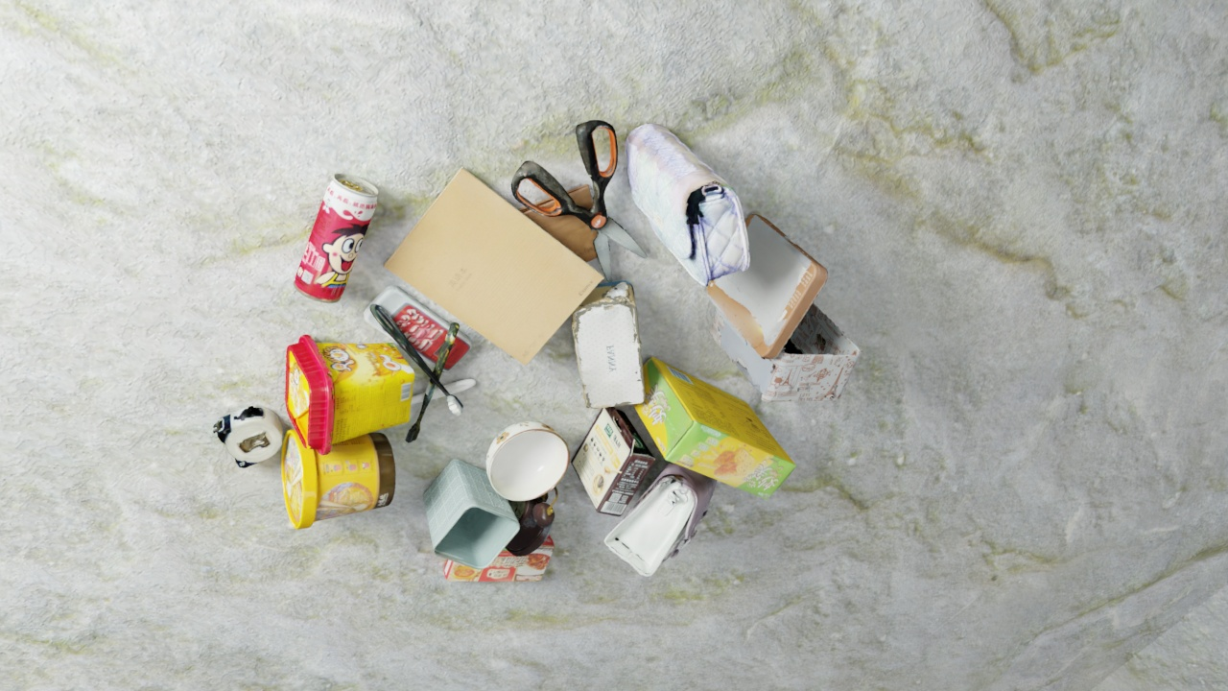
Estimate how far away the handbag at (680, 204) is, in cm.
99.7
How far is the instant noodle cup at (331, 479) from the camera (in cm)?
107.7
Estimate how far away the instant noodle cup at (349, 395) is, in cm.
102.5
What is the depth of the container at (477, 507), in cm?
117.9
